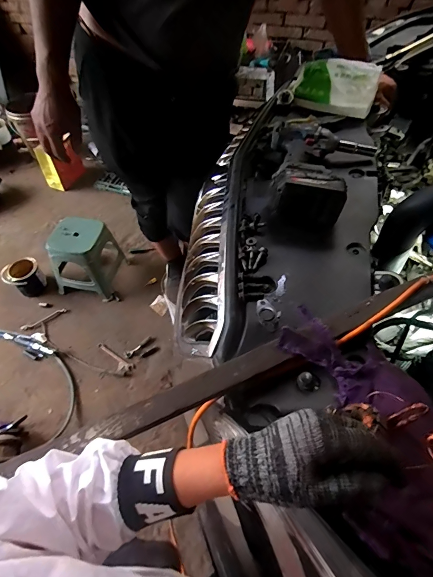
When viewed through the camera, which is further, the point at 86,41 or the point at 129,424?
the point at 86,41

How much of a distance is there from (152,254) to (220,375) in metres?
1.698

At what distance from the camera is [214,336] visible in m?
0.526

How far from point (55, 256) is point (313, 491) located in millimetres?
1703

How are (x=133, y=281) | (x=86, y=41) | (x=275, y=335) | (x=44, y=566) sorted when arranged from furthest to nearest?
1. (x=133, y=281)
2. (x=86, y=41)
3. (x=275, y=335)
4. (x=44, y=566)

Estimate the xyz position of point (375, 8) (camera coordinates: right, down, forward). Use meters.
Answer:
(0.886, -1.563, 1.974)

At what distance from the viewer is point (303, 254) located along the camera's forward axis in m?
0.595

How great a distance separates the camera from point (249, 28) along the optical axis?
6.523 feet

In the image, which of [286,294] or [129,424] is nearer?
[129,424]

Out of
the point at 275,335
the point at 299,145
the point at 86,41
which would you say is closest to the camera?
the point at 275,335

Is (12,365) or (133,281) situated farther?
(133,281)

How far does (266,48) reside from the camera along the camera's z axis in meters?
1.877

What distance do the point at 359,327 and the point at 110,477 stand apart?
0.349 meters

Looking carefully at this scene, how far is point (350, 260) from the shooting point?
0.577 meters

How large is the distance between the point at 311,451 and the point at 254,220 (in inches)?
15.96

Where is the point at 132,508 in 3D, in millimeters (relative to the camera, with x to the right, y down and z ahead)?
(-79, 206, 332)

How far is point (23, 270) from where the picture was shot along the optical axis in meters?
1.835

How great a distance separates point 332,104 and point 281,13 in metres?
1.709

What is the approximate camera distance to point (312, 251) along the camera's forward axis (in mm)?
595

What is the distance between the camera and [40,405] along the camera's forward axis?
1.553 m

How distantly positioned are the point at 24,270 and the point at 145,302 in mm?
643

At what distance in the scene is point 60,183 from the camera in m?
2.451

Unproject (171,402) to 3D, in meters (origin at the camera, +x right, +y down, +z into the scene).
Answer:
(-0.056, 0.141, 0.439)
